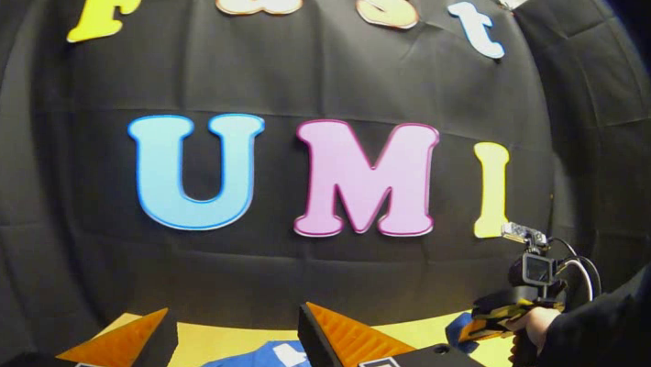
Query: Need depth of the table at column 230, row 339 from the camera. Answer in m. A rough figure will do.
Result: It's roughly 0.62m from the lens.
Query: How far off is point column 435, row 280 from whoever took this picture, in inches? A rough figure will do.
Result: Looks like 31in.
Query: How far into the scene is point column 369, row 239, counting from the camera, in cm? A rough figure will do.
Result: Approximately 74cm.
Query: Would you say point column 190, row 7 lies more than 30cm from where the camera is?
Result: Yep.
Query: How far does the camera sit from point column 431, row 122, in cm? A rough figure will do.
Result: About 74cm from the camera.
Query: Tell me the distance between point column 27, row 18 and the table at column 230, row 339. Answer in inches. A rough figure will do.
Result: Approximately 51in.
